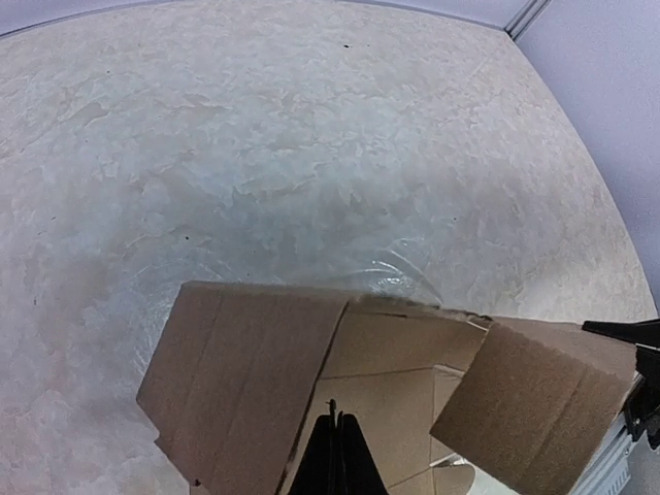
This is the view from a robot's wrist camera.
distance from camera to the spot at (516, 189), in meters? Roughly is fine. 0.43 m.
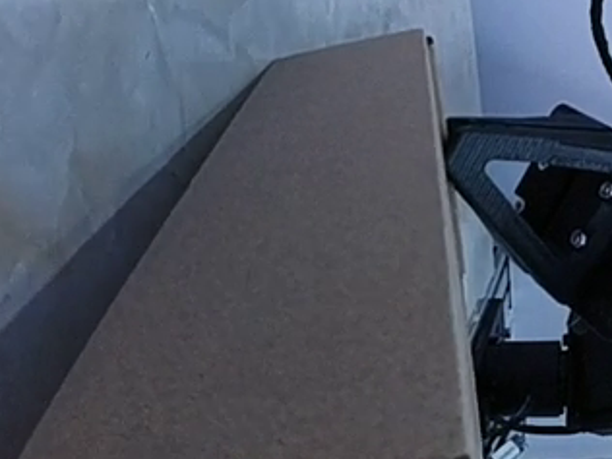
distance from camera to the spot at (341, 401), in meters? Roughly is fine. 0.07 m.
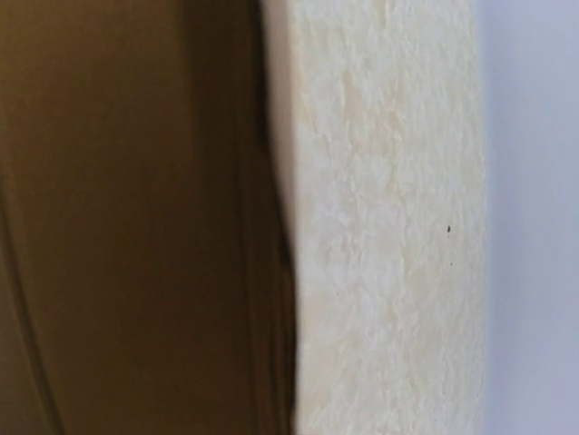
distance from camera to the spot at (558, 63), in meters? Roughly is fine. 0.46 m.
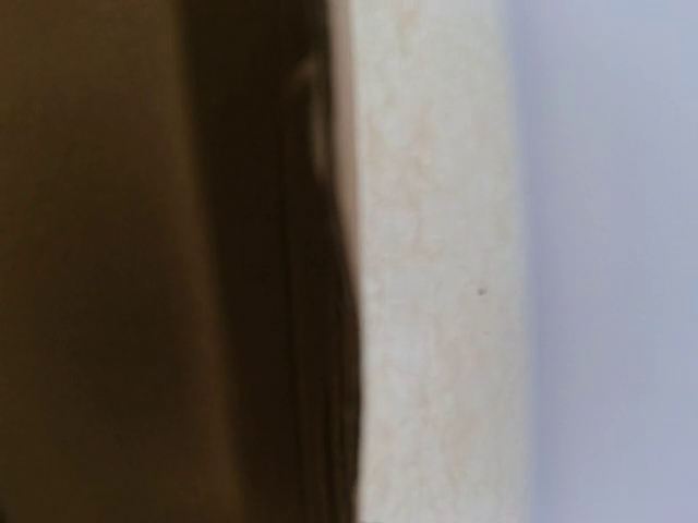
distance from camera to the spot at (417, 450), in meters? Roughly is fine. 0.35 m.
